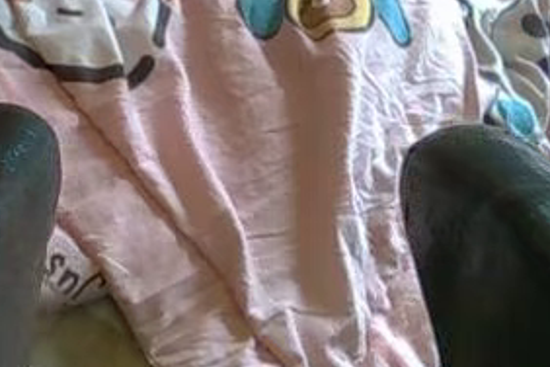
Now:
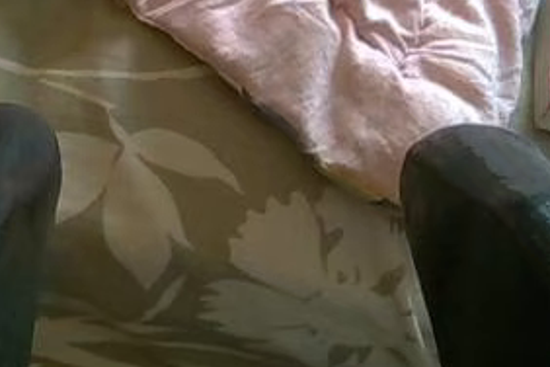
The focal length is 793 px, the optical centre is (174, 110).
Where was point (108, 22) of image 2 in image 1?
[127, 357]
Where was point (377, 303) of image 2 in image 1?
out of view
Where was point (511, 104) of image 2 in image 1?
out of view
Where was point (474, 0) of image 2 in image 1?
out of view
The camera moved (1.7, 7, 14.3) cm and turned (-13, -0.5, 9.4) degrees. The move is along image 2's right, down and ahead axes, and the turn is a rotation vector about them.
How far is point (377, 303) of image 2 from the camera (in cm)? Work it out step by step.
Same point in image 1: out of view, so can't triangulate
Depth by eye ≈ 28.7 cm
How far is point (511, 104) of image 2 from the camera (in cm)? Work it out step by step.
Same point in image 1: out of view, so can't triangulate
Depth by eye ≈ 29.1 cm
